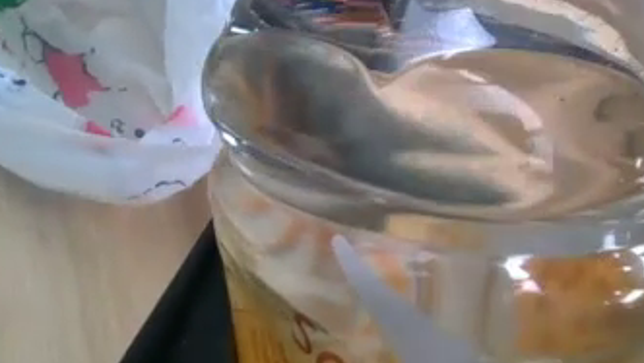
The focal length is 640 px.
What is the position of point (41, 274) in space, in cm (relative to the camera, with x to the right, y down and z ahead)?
(-12.6, 4.3, 29.6)

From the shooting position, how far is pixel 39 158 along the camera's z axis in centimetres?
28.7

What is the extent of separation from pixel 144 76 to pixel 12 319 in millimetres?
206

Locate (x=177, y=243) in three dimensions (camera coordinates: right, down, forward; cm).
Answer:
(-9.8, 4.3, 44.3)

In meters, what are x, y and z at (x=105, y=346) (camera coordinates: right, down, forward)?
(-0.104, 0.080, 0.310)

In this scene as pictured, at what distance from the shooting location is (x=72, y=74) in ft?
1.323

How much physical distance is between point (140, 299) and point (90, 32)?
180mm

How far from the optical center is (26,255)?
0.964 feet

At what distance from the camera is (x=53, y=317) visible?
28.8cm

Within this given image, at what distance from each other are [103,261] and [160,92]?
12.3cm

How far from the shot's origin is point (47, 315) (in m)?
0.285

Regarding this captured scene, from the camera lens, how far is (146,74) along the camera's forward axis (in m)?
0.430

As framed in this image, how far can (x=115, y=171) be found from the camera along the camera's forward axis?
312 mm

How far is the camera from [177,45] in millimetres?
414

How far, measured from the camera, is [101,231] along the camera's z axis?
1.186 feet
